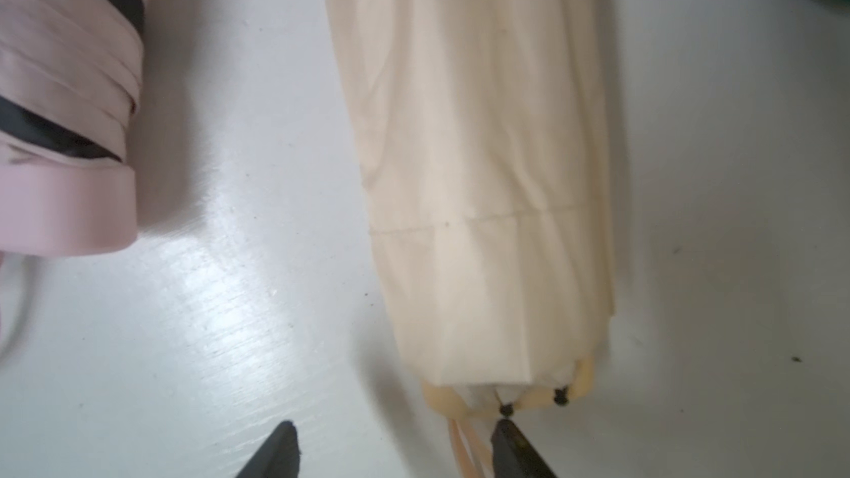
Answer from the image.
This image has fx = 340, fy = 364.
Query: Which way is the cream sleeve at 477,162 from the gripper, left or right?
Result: Right.
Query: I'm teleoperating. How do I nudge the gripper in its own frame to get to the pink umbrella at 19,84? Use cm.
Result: Left by 8.8 cm; up by 8.5 cm; forward by 2.4 cm.
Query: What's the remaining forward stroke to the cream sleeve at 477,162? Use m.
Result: About 0.013 m.
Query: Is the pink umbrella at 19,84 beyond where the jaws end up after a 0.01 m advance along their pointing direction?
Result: Yep.
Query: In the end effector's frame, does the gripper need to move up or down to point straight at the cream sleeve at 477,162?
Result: Up.
